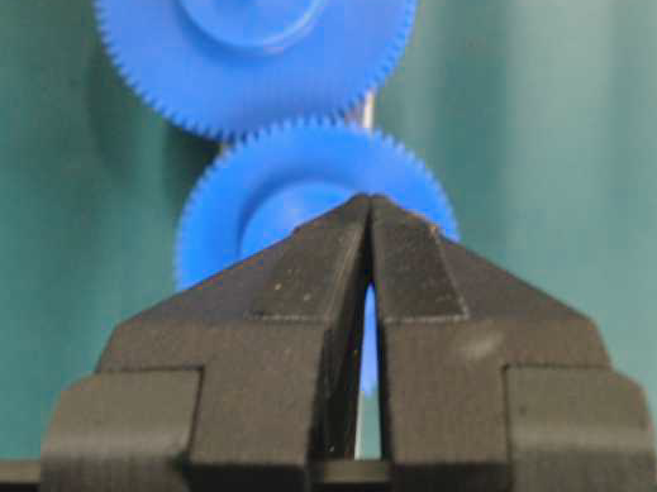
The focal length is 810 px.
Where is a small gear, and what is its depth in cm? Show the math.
Pixel: (257, 4)
Opposite edges: (96, 13), (414, 13)
Apparent span = 414 - 96 = 318 px
Real span ≈ 11.6 cm
Depth = focal length * real span / apparent span = 810 * 11.6 / 318 = 29.5 cm
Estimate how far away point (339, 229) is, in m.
0.14
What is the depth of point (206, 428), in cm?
8.1
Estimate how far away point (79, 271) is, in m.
0.33
